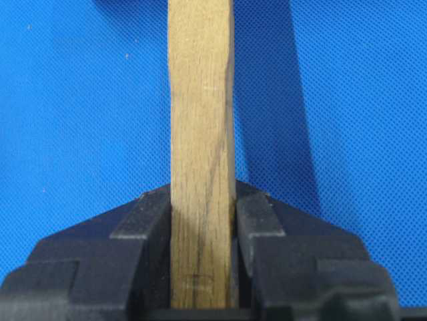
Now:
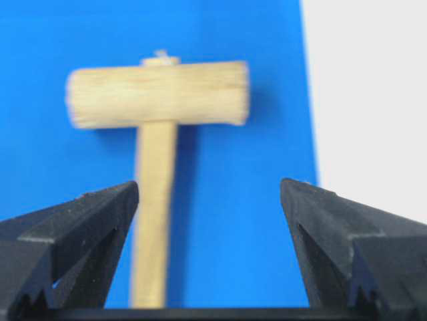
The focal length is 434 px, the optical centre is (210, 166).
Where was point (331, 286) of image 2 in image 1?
on the gripper
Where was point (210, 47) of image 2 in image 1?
out of view
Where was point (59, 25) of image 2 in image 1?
out of view
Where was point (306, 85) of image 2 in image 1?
out of view
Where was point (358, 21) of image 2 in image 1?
out of view
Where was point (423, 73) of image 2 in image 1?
out of view
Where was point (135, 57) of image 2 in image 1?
out of view
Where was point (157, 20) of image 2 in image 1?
out of view
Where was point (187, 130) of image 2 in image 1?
out of view
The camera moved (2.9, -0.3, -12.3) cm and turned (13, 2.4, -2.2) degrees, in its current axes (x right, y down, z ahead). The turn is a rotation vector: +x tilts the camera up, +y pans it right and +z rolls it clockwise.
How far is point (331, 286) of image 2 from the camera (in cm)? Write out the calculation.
Same point in image 1: it moves with the camera, so can't triangulate
Estimated depth ≈ 11.8 cm
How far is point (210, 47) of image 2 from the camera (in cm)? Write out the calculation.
Same point in image 1: out of view, so can't triangulate
Estimated depth ≈ 33.7 cm
